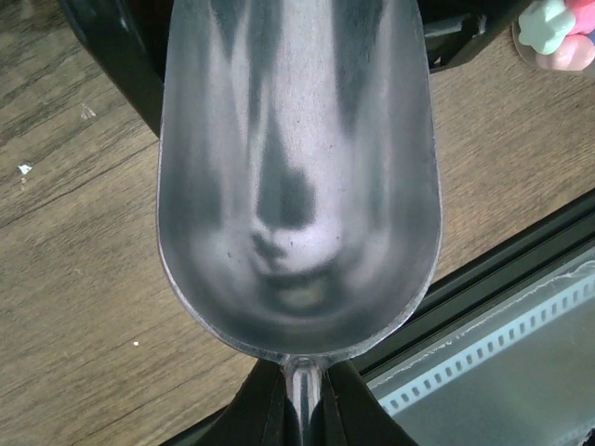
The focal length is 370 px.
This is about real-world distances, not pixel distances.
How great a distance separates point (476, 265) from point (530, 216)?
0.05 meters

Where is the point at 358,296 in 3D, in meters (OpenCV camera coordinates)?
(0.013, 0.016, 0.084)

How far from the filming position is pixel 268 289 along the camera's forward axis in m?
0.09

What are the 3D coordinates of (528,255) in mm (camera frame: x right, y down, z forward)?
(171, 22, 271)

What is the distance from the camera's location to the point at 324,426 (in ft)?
0.20

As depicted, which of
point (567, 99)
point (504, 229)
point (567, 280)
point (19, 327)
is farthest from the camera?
point (567, 280)

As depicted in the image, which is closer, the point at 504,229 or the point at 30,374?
the point at 30,374

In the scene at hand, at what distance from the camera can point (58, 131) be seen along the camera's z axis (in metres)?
0.14

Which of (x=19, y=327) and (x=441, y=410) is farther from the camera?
(x=441, y=410)

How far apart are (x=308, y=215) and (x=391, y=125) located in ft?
0.10

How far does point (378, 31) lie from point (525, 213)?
0.21 meters

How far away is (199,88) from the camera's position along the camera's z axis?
87 millimetres

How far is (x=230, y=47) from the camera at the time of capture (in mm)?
93

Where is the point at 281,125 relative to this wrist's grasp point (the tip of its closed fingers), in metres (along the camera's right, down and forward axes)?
(-0.006, -0.061, 0.001)

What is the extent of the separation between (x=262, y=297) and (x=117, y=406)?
200mm

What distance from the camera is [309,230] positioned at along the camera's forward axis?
0.303 ft

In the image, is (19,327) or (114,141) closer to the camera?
(114,141)

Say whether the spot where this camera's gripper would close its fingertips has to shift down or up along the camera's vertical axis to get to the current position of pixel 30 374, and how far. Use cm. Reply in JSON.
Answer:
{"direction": "down", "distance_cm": 4.5}

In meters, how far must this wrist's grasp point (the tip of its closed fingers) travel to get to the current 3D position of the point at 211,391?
0.18

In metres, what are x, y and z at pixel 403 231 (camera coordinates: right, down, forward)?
(0.023, 0.001, 0.083)

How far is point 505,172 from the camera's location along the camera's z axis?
222mm

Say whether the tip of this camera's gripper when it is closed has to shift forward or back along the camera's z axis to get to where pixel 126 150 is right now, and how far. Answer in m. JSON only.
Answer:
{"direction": "forward", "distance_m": 0.054}

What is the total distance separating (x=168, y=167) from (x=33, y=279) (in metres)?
0.13

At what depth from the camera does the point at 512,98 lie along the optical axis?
7.66 inches

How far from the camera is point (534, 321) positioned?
323 mm

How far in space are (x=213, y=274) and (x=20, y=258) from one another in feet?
0.43

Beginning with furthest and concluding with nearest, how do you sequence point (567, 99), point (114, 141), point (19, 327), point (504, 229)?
point (504, 229), point (567, 99), point (19, 327), point (114, 141)
